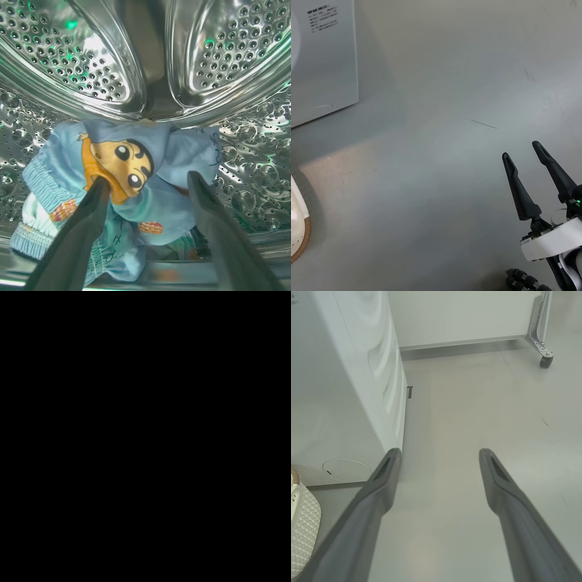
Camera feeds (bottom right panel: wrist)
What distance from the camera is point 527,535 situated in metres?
0.063

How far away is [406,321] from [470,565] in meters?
0.900

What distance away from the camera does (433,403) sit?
768 millimetres

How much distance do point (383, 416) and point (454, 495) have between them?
0.260 meters

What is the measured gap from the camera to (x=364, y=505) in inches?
2.74

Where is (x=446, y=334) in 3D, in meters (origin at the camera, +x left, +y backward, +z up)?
(-0.044, -0.897, 0.446)

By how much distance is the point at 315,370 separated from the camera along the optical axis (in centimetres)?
27.4

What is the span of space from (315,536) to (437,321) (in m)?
0.879

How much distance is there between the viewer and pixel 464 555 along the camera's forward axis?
0.394 metres

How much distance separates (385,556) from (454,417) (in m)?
0.476

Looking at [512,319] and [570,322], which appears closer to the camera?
[512,319]

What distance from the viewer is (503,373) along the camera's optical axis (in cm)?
86.7

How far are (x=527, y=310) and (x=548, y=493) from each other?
0.776m

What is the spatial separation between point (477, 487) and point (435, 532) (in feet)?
0.515

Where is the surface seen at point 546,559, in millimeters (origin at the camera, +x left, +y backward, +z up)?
(-32, -54, -36)

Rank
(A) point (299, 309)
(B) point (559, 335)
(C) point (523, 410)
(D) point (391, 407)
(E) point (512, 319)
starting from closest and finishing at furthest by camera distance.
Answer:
(A) point (299, 309)
(D) point (391, 407)
(C) point (523, 410)
(E) point (512, 319)
(B) point (559, 335)

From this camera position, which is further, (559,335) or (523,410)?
(559,335)

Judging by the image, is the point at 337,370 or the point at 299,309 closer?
the point at 299,309

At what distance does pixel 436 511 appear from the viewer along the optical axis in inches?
18.39

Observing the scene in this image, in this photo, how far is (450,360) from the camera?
0.995 metres

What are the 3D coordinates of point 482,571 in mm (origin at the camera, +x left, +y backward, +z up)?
(-93, -372, -271)

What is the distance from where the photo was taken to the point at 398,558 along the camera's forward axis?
0.399 m

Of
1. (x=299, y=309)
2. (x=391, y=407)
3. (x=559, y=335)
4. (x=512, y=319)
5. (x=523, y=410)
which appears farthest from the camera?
(x=559, y=335)
